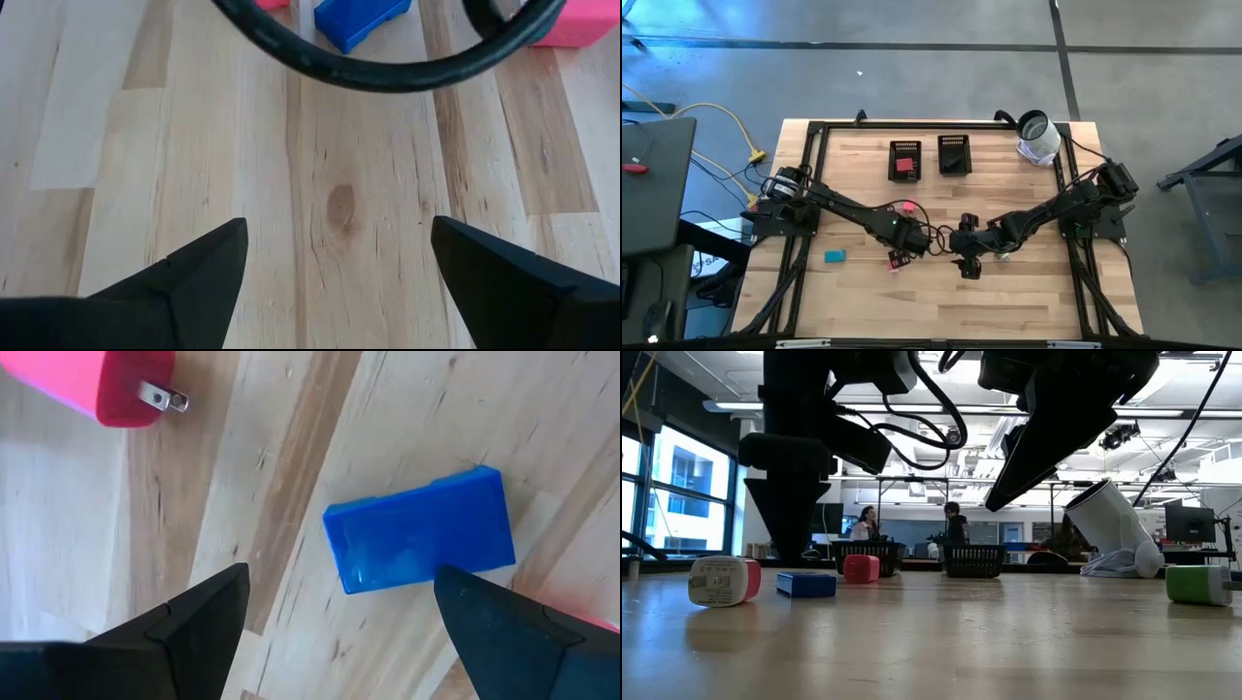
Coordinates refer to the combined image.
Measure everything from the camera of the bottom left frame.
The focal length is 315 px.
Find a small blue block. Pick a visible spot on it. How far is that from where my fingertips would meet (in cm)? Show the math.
Where the fingertips would meet: pixel (341, 582), depth ≈ 11.0 cm
Small blue block: pixel (418, 541), depth ≈ 11.1 cm
Forward = object depth - fingertip depth = 11.1 - 11.0 = 0.1 cm
Right of the fingertips ≈ 2.8 cm
Down from the fingertips ≈ -1.4 cm
Straight-line distance = √(forward² + right² + down²) = √(0.1² + 2.8² + (-1.4)²) = 3.1 cm
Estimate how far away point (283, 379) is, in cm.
11.9
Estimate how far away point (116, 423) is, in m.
0.112
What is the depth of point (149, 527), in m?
0.153
